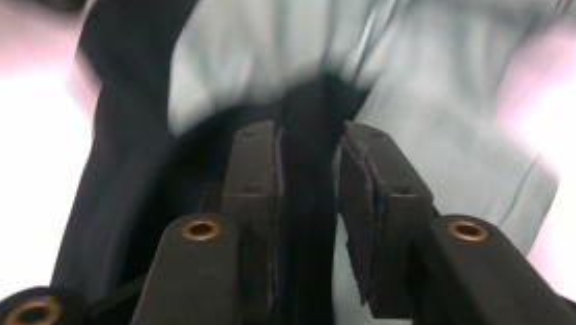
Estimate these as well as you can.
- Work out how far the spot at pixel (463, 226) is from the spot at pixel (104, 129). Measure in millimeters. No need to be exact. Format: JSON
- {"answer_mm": 172}
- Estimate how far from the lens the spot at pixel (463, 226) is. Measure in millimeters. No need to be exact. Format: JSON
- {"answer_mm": 74}
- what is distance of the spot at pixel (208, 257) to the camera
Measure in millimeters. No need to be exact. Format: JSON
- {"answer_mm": 65}
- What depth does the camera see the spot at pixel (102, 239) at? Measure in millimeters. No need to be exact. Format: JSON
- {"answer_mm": 176}
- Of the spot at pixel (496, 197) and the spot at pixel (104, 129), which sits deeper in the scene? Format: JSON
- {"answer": "spot at pixel (104, 129)"}
